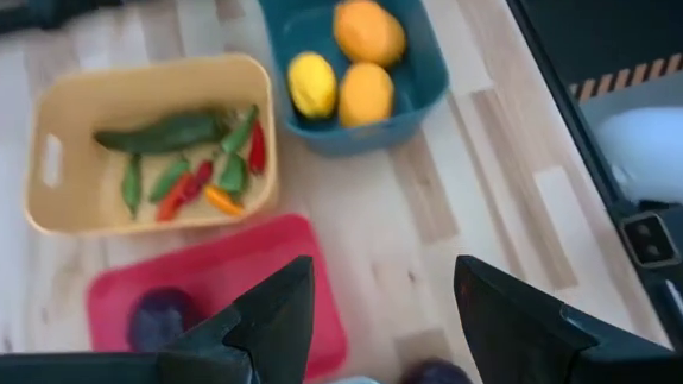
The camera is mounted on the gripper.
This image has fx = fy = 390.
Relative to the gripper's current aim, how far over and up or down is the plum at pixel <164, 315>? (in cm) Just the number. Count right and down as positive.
-15.6, +12.6
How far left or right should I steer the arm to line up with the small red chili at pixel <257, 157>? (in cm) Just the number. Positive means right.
-10.2
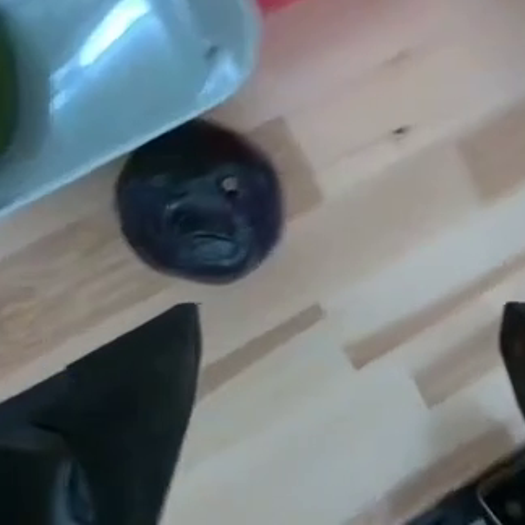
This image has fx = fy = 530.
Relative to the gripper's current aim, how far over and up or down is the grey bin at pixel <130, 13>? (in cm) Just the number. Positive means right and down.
-8.4, -7.0
